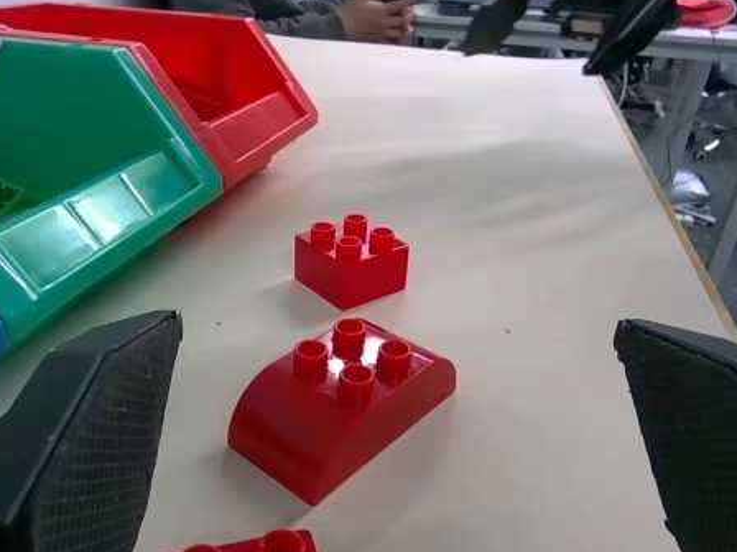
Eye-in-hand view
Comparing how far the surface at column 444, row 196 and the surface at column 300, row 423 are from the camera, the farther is the surface at column 444, row 196.
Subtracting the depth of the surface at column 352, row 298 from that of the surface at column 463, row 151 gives 18 cm.
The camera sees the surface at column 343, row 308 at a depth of 24 cm.
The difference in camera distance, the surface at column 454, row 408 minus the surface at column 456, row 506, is 3 cm.
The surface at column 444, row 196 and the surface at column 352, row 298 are 13 cm apart.
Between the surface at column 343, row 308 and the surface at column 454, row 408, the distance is 7 cm.
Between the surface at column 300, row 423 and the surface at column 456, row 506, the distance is 4 cm.
